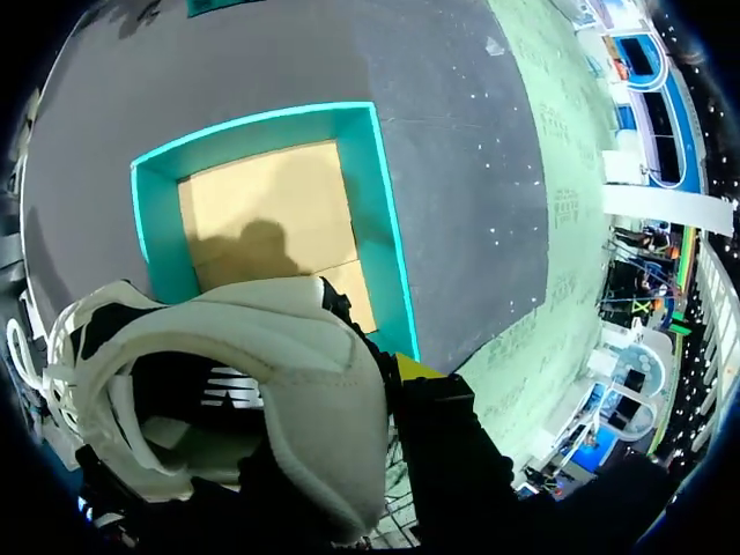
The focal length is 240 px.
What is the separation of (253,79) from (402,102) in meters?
0.286

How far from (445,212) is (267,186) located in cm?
35.4

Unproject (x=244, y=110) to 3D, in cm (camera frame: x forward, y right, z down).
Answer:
(30.1, -21.5, -25.7)

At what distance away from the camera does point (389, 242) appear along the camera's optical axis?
0.996ft

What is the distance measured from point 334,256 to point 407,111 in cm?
31.5

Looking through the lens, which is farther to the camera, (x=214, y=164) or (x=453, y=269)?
(x=453, y=269)

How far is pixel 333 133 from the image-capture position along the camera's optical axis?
0.331 m

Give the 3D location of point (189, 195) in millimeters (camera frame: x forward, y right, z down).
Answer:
(290, -290, -110)

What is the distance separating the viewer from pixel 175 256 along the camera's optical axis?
25.5 centimetres

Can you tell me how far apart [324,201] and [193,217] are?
0.218 meters

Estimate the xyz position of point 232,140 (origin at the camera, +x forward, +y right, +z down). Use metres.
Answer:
(0.230, -0.171, -0.151)

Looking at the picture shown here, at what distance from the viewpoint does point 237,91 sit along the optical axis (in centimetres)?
28.6

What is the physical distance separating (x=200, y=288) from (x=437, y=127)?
1.766ft

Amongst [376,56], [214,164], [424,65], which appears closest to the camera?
[214,164]

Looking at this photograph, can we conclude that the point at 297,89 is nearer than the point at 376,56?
Yes

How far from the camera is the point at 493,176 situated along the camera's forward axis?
0.543 metres

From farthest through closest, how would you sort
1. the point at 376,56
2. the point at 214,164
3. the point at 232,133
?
the point at 376,56, the point at 214,164, the point at 232,133

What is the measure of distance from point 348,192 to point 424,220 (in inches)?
7.06

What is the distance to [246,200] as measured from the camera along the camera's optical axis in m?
0.332

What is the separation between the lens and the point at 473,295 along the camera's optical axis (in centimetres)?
61.6

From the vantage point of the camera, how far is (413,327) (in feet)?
1.059

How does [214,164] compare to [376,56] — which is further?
[376,56]

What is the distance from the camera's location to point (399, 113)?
1.326ft
